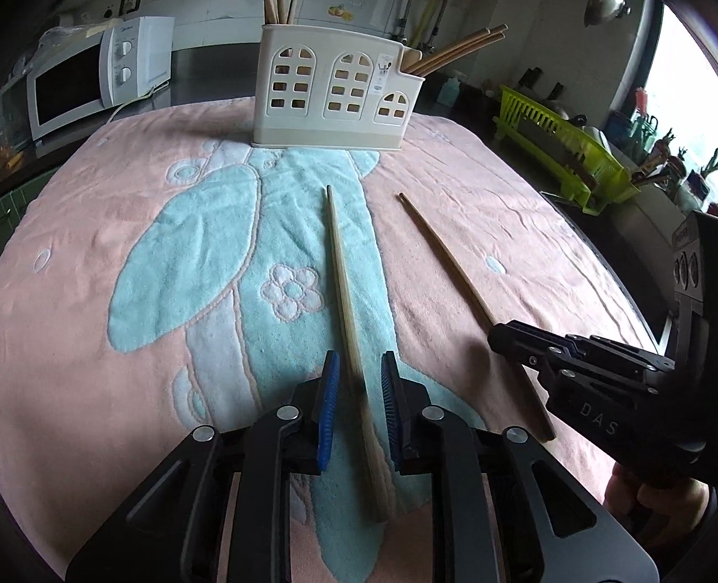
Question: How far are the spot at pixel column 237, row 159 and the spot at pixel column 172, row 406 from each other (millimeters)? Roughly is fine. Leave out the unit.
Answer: 237

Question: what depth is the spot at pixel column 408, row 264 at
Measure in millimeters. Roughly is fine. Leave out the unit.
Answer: 198

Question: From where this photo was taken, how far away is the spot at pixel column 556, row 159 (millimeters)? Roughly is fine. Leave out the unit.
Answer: 525

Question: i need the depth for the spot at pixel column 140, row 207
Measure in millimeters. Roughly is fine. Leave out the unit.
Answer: 172

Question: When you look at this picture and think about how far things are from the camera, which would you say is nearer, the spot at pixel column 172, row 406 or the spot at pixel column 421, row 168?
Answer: spot at pixel column 172, row 406

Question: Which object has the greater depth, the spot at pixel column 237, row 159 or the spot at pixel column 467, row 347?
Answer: spot at pixel column 237, row 159

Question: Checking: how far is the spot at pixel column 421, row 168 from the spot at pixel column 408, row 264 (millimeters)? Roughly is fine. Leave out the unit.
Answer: 176

